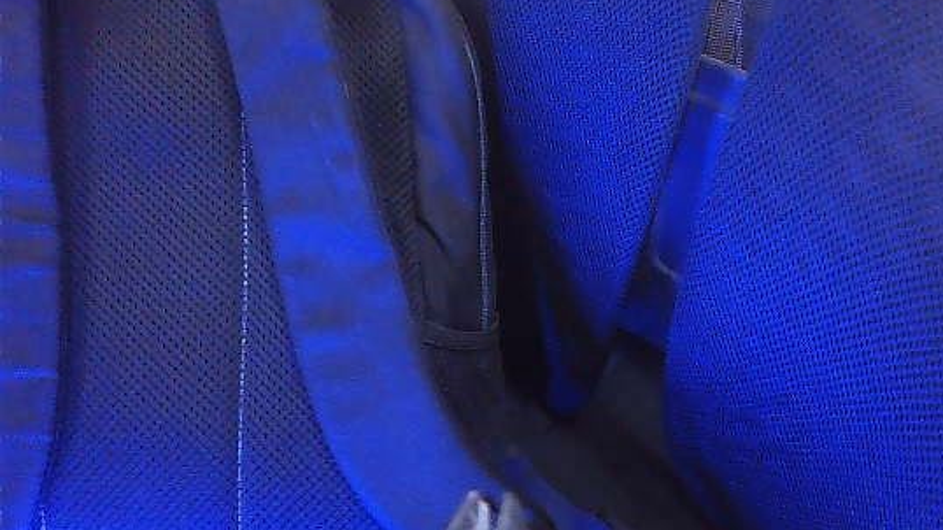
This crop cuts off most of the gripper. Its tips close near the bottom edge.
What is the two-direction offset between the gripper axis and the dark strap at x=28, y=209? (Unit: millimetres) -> 258 millimetres to the left / 126 millimetres down
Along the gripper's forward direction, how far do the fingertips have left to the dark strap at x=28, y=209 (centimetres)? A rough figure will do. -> 26 centimetres
